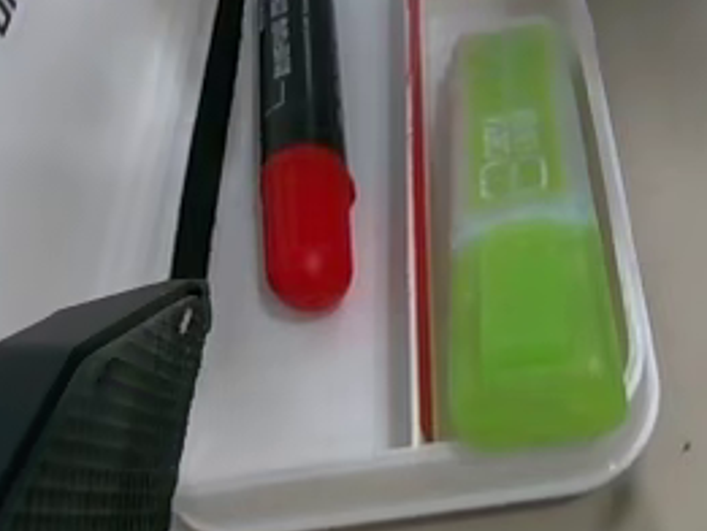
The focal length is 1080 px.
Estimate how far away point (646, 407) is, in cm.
17.3
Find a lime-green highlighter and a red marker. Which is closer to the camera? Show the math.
Lime-green highlighter: pixel (534, 345), depth ≈ 16.4 cm
Red marker: pixel (304, 177), depth ≈ 20.7 cm
Compare the depths: 16.4 < 20.7
Closer to the camera: lime-green highlighter
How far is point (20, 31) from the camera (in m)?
0.190
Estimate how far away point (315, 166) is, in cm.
20.8
